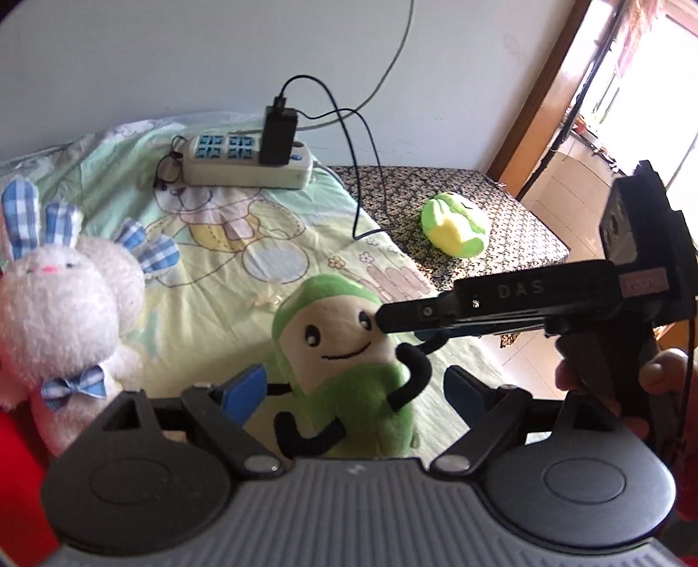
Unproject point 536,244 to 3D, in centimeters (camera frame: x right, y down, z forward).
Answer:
(53.9, -14.1, 88.2)

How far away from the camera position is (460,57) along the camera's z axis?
687mm

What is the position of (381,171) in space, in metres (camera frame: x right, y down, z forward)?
(0.058, -0.323, 0.838)

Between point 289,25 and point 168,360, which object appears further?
point 289,25

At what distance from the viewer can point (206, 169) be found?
342 millimetres

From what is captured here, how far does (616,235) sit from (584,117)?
6.225 ft

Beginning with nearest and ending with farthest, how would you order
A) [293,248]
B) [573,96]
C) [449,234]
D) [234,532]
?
[234,532]
[293,248]
[449,234]
[573,96]

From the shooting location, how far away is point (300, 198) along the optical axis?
1.303ft

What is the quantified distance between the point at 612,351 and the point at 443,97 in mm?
876

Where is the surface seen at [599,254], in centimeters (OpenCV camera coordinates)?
(181.0, -27.0, 195.9)

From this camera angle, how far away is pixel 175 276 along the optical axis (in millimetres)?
258

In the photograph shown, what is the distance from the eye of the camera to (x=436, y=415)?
24.8 cm

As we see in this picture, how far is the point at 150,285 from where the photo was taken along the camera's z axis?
0.794 ft

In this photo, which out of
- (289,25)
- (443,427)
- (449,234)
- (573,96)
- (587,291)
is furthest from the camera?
(573,96)

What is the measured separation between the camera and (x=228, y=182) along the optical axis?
36.5cm

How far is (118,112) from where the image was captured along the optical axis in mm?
369

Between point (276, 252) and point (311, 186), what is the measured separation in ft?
0.48

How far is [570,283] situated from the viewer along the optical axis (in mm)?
124

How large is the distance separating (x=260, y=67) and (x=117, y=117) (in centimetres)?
27.5

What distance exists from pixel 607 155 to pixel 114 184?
246.7 centimetres

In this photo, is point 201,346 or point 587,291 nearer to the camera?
point 587,291

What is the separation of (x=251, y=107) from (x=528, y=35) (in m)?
0.92

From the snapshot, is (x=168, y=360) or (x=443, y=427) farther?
(x=443, y=427)
